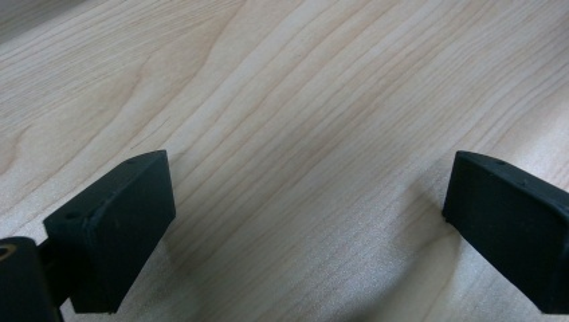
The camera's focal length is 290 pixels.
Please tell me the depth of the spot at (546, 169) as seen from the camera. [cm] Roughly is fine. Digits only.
11
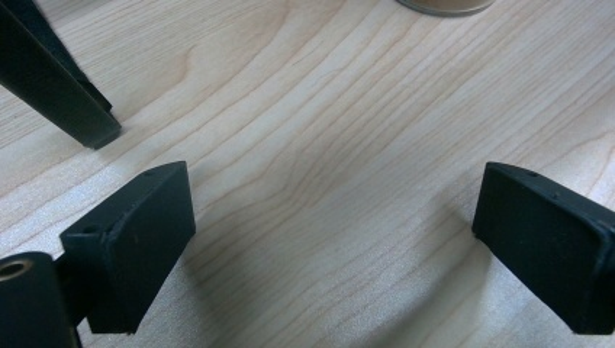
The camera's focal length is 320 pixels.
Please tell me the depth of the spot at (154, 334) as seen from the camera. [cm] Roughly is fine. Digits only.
9
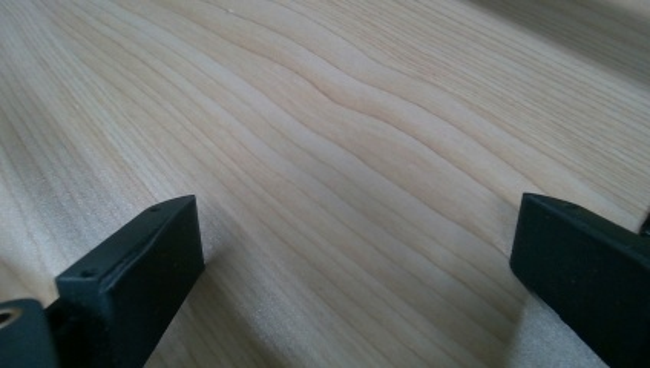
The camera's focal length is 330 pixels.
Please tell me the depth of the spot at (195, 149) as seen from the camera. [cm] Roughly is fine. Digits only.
11
